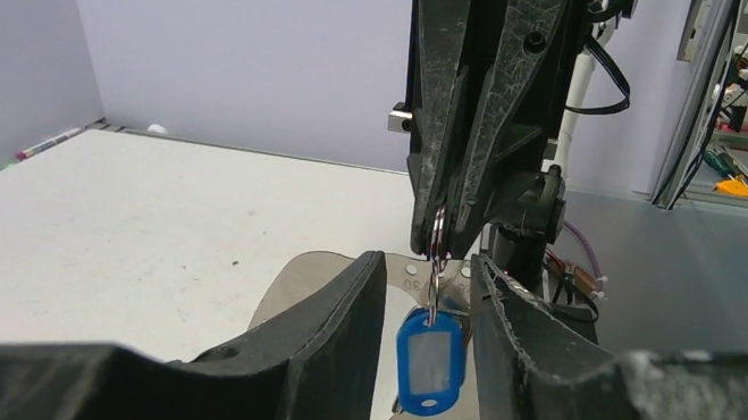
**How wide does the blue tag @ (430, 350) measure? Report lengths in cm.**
Approx. 2.1cm

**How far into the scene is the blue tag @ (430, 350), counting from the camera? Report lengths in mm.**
Approx. 154mm

